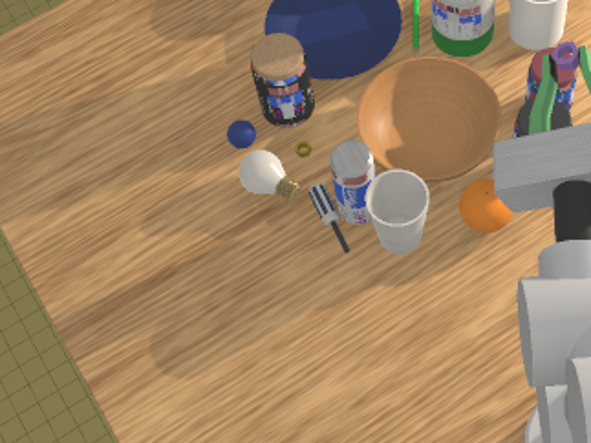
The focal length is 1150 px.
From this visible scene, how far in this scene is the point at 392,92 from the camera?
1557 millimetres

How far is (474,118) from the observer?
153.7 cm

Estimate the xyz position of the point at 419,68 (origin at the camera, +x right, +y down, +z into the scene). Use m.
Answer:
(0.170, -0.208, 1.550)

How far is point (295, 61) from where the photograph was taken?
4.827ft

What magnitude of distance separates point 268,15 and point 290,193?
302mm

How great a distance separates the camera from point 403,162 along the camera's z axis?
5.015ft

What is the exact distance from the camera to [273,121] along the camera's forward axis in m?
1.569

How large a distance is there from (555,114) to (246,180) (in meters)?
0.405

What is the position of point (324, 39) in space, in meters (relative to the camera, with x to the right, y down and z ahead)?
(0.042, -0.262, 1.636)

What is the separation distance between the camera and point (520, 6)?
4.992 ft

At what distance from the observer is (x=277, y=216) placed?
152.1 centimetres

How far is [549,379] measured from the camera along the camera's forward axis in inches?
39.61
